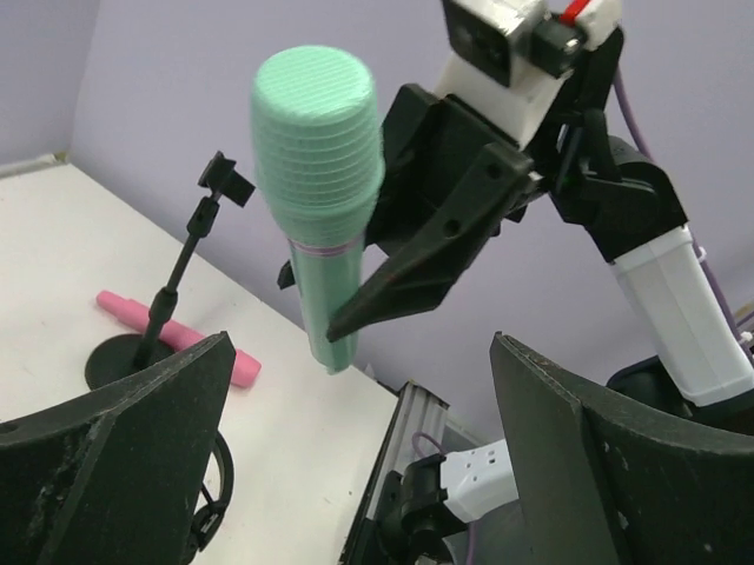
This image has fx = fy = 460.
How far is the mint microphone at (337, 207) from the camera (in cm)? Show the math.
Actual size ≈ 3.6 cm
Edge pixels: (272, 214), (375, 204)
Size in the image = √((375 − 272)² + (214 − 204)²) = 103 px
Depth = focal length × actual size ÷ size in the image = 460 × 3.6 ÷ 103 = 16.1 cm
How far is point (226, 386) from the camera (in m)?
0.145
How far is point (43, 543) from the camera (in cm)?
6.8
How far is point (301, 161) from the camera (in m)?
0.136
